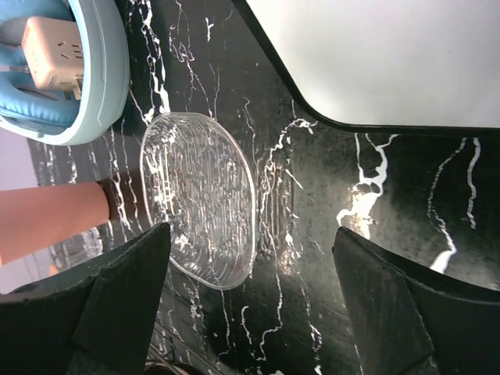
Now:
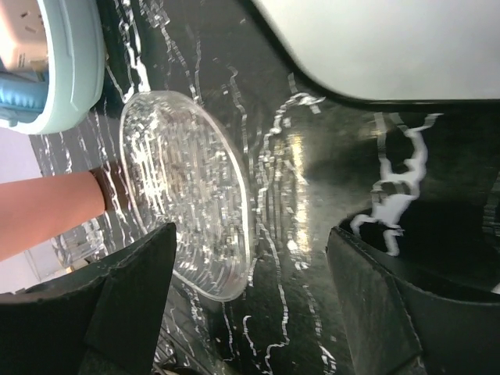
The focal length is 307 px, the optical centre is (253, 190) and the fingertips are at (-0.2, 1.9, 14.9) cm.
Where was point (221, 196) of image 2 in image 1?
[229, 200]
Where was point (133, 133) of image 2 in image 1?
[154, 146]
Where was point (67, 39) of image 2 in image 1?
[102, 66]
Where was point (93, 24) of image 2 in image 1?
[123, 55]
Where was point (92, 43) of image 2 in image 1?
[121, 70]
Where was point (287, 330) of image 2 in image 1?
[281, 315]
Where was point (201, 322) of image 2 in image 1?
[200, 319]
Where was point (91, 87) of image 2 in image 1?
[115, 107]
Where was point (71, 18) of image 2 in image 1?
[107, 49]
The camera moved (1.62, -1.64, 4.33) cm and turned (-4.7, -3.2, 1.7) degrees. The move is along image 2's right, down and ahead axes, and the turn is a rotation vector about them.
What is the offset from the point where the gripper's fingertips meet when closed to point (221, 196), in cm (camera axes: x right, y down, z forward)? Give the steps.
In image 1: (229, 200)
Lens distortion: small
Corrected for the turn = (229, 200) rotated by (4.7, 3.2, -1.7) degrees = (246, 175)
Parallax in x = 246 − 221 = 25 px
Pixels from centre = 246 − 253 = -7 px
Depth = (focal length × move right − pixels from centre × move ahead) / parallax = (307 × 1.62 − (-7) × 4.33) / 25 = (497.34 − (-30.31)) / 25 = 527.65 / 25 = 21.1 cm
Right of the camera = (x − centre x) × depth / focal length = (221 − 253) × 21.1 / 307 = -2.2 cm
Down from the camera = (y − centre y) × depth / focal length = (196 − 190) × 21.1 / 307 = 0.4 cm
From the fingertips = (right, down, depth) − fingertips = (-2.2, 0.4, 21.1) − (-0.2, 1.9, 14.9) = (-2.0, -1.5, 6.2) cm
Is that point where the fingertips would close? no
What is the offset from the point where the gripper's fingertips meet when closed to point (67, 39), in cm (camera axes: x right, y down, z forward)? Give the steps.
In image 1: (102, 66)
Lens distortion: small
Corrected for the turn = (102, 66) rotated by (4.7, 3.2, -1.7) degrees = (114, 44)
Parallax in x = 114 − 67 = 47 px
Pixels from centre = 114 − 253 = -139 px
Depth = (focal length × move right − pixels from centre × move ahead) / parallax = (307 × 1.62 − (-139) × 4.33) / 47 = (497.34 − (-601.87)) / 47 = 1099.21 / 47 = 23.4 cm
Right of the camera ≈ -14.4 cm
Down from the camera ≈ -11.7 cm
From the fingertips = (right, down, depth) − fingertips = (-14.4, -11.7, 23.4) − (-0.2, 1.9, 14.9) = (-14.2, -13.6, 8.5) cm
Is that point where the fingertips would close? no
